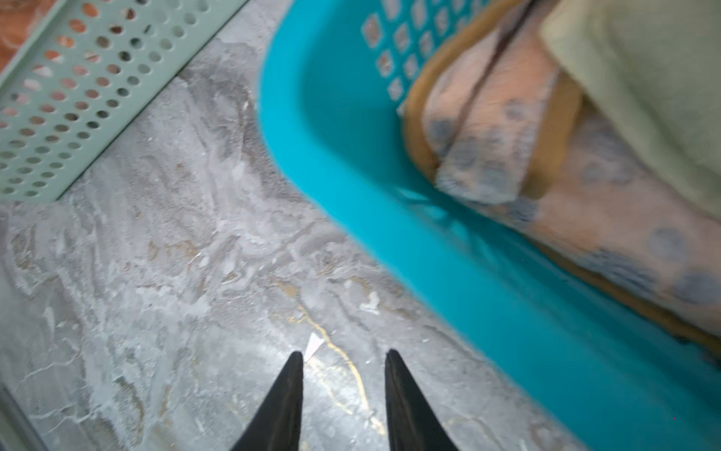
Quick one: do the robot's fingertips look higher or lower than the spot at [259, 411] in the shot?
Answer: higher
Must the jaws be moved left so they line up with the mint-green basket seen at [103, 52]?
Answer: yes
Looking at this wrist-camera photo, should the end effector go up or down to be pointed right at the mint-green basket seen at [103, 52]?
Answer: up
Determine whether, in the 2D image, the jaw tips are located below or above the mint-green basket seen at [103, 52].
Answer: below
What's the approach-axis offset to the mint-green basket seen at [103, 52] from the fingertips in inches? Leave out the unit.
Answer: 6.6
